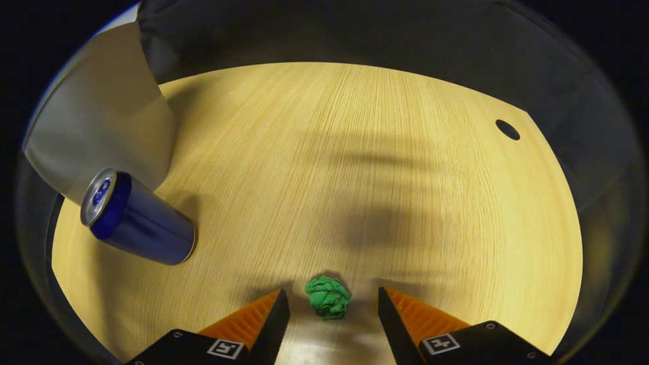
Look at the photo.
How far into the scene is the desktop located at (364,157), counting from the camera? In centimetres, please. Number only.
22.6
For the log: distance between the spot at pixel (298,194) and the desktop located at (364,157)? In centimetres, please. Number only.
8.5
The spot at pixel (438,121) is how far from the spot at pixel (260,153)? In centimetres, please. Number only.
24.0
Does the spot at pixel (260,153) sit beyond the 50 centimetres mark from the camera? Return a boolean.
false
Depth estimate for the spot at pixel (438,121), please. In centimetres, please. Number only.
25.7
